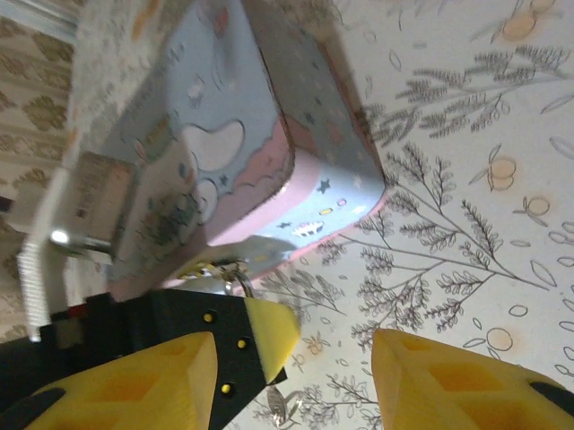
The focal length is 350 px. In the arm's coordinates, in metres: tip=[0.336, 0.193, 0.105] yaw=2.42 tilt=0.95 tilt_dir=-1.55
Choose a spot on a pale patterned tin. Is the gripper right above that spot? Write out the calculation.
Pale patterned tin: at (224, 152)
Going straight down, the gripper lands at: (431, 320)
Error right in the image ≈ -0.051 m
Error up in the image ≈ 0.073 m
Image right, in the arm's axes = (cos(yaw), sin(yaw)) = (cos(2.42), sin(2.42)) = (-0.751, 0.661)
Image up, in the arm's axes = (-sin(yaw), cos(yaw)) = (-0.661, -0.751)
Move = error right × image right + error up × image up = -0.051 × (-0.751, 0.661) + 0.073 × (-0.661, -0.751) = (-0.010, -0.089) m
New position = tip + move = (0.336, 0.193) + (-0.010, -0.089) = (0.326, 0.104) m
Distance to move = √((-0.010)² + (-0.089)²) = 0.090 m
Lined up (within 0.02 m)? 0.090 ≥ 0.02, so no
